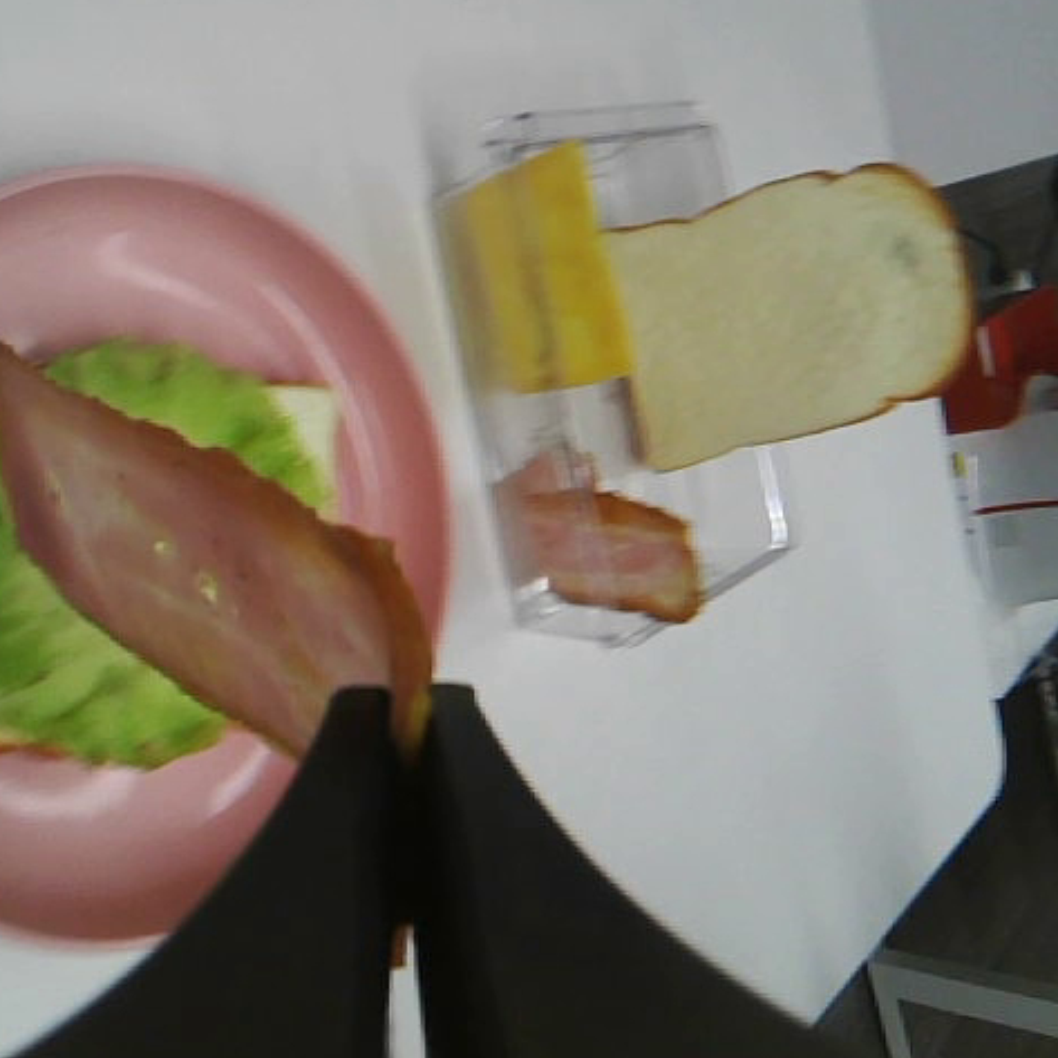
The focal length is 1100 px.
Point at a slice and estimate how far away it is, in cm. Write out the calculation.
Location: (801, 309)
Opposite edges: (761, 188), (822, 428)
Size in the image = √((822 - 761)² + (428 - 188)²) = 248 px
True size ≈ 10.0 cm
Distance from the camera = focal length × true size / size in the image = 1100 × 10.0 / 248 = 44.4 cm
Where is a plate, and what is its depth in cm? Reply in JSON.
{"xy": [50, 265], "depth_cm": 31.4}
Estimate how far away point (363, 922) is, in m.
0.075
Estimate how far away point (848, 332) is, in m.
0.439
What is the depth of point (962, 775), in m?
0.687
